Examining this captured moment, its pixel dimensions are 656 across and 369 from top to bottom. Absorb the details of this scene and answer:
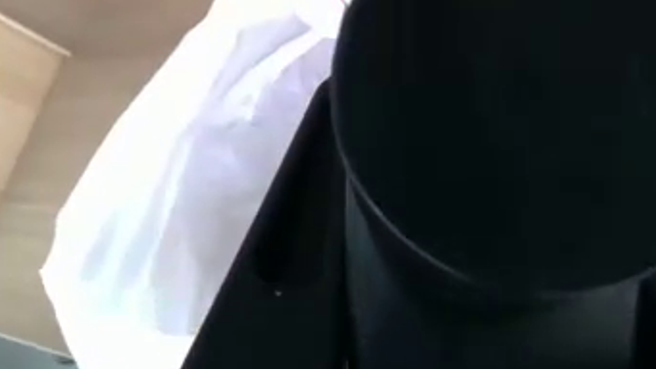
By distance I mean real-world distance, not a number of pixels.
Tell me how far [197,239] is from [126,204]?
0.062 metres

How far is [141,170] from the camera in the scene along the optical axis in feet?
1.604

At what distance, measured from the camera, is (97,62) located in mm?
767

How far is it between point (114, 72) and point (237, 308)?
0.708 metres

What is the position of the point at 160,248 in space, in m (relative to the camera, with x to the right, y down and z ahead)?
(-0.126, 0.048, 0.508)

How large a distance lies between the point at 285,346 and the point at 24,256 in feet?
2.296

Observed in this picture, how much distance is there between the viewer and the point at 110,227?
0.480 m

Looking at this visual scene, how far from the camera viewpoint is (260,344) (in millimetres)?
78

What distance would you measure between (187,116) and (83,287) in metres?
0.141

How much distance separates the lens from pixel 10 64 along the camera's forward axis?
0.781 metres

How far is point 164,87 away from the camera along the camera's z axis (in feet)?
1.589

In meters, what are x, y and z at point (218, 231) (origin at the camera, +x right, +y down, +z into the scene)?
(-0.085, 0.036, 0.519)

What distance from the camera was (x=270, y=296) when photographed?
8.3 centimetres

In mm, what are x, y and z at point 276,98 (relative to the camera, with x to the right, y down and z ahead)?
(-42, -72, 527)

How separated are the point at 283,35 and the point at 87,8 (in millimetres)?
456

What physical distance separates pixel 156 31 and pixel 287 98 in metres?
0.260

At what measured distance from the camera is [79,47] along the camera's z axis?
808 mm

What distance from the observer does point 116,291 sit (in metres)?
0.473
